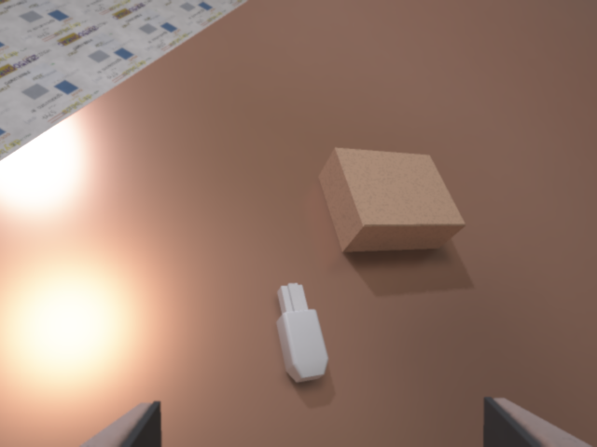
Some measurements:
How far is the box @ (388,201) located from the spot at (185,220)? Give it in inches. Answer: Approx. 4.6 in
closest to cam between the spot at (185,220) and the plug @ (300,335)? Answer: The plug @ (300,335)
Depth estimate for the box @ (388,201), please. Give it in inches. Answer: Approx. 9.2 in
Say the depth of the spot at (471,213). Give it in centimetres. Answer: Approx. 30.2 cm
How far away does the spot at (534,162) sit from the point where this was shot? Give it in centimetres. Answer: Approx. 37.6 cm
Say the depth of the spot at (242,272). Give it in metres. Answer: Approx. 0.211 m
